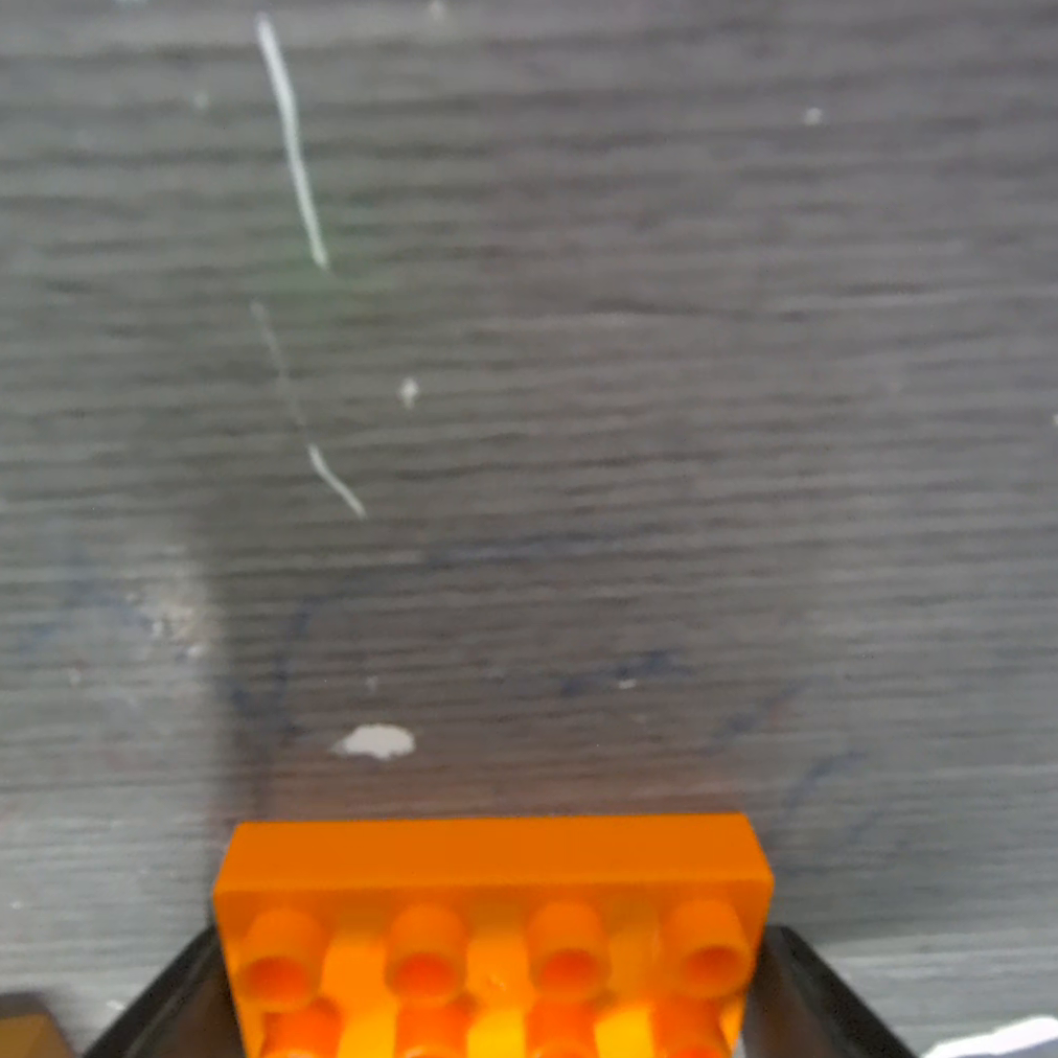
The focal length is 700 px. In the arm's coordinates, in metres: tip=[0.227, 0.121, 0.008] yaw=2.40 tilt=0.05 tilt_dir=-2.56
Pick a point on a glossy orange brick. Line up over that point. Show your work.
Glossy orange brick: pixel (486, 860)
Going straight down, the gripper lands at: (524, 958)
Gap right in the image ≈ -0.005 m
Gap up in the image ≈ 0.023 m
Image right, in the arm's axes = (cos(yaw), sin(yaw)) = (cos(2.40), sin(2.40)) = (-0.737, 0.675)
Image up, in the arm's axes = (-sin(yaw), cos(yaw)) = (-0.675, -0.737)
Move = gap right × image right + gap up × image up = -0.005 × (-0.737, 0.675) + 0.023 × (-0.675, -0.737) = (-0.012, -0.020) m
New position = tip + move = (0.227, 0.121) + (-0.012, -0.020) = (0.215, 0.101) m
Distance to move = √((-0.012)² + (-0.020)²) = 0.023 m
Lined up before moving (within 0.02 m)? 0.023 ≥ 0.02, so no
